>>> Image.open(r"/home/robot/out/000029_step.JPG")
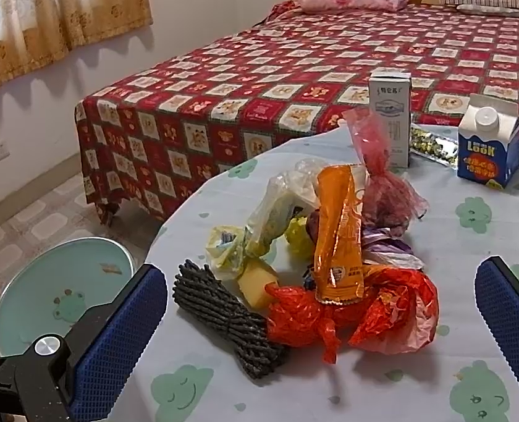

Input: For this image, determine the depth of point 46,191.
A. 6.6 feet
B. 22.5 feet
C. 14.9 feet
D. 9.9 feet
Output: A. 6.6 feet
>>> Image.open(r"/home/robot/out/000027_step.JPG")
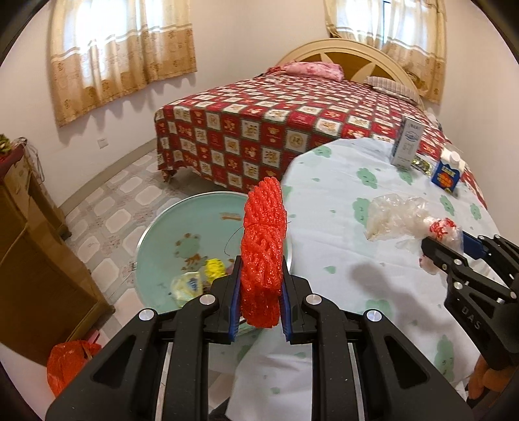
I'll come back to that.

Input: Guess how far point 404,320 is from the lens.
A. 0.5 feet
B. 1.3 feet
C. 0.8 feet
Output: A. 0.5 feet
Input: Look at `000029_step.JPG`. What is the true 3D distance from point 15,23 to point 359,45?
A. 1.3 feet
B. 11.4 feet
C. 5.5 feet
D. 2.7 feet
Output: C. 5.5 feet
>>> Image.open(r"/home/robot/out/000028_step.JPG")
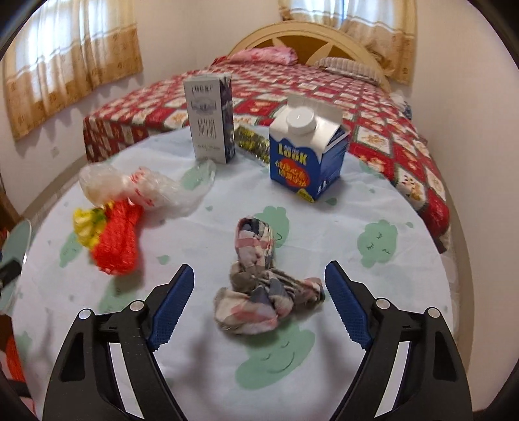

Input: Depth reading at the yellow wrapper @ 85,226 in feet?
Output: 0.5 feet
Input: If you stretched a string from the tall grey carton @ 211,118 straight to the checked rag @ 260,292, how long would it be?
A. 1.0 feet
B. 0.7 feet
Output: B. 0.7 feet
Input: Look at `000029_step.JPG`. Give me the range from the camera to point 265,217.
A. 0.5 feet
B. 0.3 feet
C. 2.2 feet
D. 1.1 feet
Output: D. 1.1 feet
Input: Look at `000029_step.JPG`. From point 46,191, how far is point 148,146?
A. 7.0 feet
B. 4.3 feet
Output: B. 4.3 feet
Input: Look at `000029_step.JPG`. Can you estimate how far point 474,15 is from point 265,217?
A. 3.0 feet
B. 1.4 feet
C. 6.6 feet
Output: C. 6.6 feet
